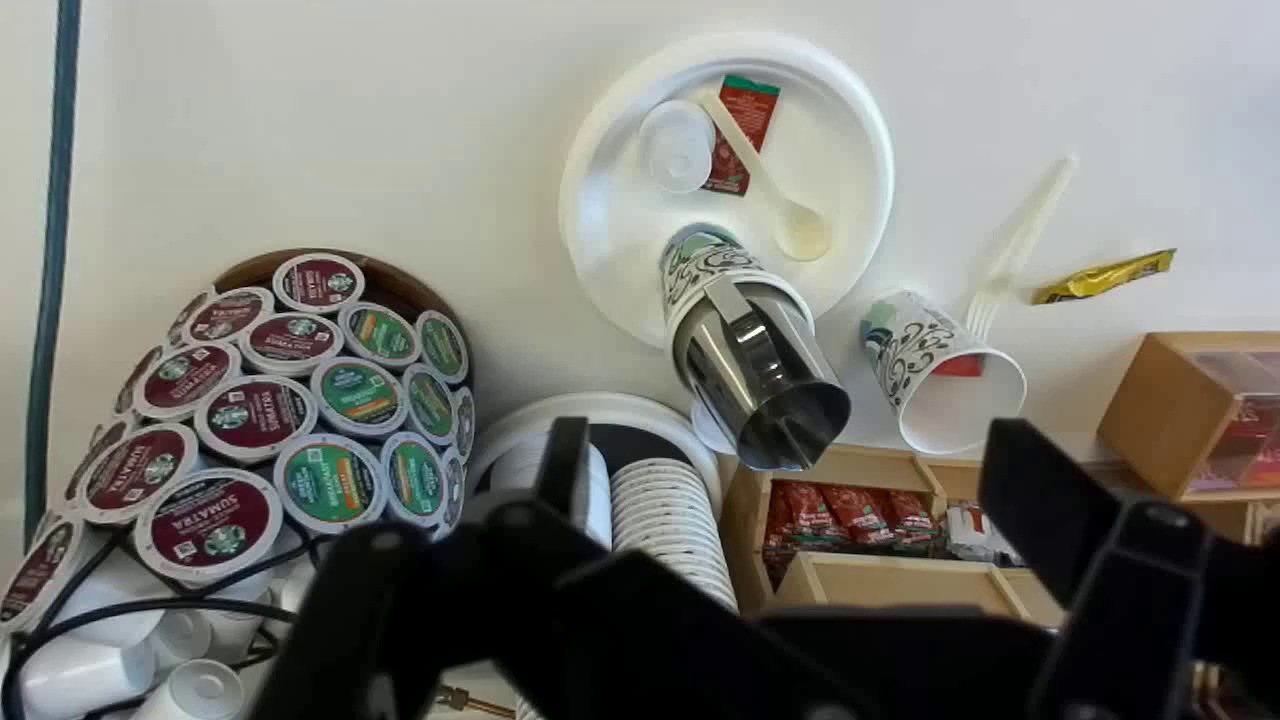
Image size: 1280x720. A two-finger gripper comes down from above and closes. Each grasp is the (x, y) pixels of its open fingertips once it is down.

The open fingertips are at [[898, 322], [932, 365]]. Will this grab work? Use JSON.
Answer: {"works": true}

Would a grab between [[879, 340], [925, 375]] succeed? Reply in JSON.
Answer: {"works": true}

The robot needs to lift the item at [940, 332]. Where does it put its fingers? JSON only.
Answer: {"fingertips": [[869, 392], [982, 320]]}

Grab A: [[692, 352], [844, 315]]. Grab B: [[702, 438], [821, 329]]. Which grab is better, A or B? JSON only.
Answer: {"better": "B", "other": "slips"}

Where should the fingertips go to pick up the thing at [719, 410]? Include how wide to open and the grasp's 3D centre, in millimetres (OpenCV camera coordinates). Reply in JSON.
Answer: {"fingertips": [[695, 417], [848, 351]], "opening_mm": 86, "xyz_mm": [66, 11, 384]}

